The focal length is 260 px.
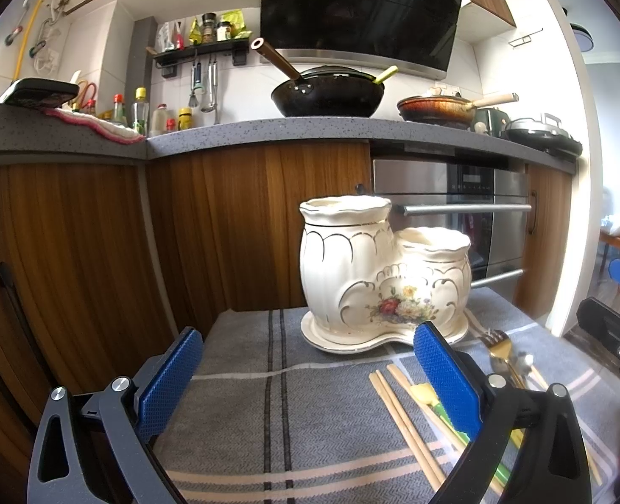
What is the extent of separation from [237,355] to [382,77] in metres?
0.735

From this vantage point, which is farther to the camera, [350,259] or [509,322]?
[509,322]

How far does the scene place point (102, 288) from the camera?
0.280 metres

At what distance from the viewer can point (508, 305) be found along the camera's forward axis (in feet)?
0.977

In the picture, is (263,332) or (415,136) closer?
(263,332)

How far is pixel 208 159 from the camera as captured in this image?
45.2 centimetres

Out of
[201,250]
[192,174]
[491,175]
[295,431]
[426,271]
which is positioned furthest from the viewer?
[491,175]

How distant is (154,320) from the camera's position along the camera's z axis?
1.440ft

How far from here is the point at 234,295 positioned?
21.15 inches

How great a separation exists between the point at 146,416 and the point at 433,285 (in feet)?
0.715

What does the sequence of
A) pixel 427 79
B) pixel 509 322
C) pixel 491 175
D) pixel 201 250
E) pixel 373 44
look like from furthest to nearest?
pixel 427 79
pixel 373 44
pixel 491 175
pixel 201 250
pixel 509 322

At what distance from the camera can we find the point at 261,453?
0.144 m

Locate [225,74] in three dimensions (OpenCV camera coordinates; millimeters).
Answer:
(-346, -735, 857)

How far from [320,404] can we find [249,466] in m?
0.082

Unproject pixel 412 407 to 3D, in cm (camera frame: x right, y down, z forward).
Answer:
(8.6, 12.9, 17.7)

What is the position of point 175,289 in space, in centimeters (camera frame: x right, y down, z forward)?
(-29.1, 8.2, 51.0)

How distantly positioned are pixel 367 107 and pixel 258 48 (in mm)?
393

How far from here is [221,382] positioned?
217 millimetres

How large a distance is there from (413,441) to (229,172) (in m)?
0.491

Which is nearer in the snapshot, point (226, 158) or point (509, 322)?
point (509, 322)

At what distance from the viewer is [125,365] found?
11.77 inches

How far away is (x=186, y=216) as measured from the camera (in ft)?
1.555

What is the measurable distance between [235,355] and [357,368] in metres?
0.129
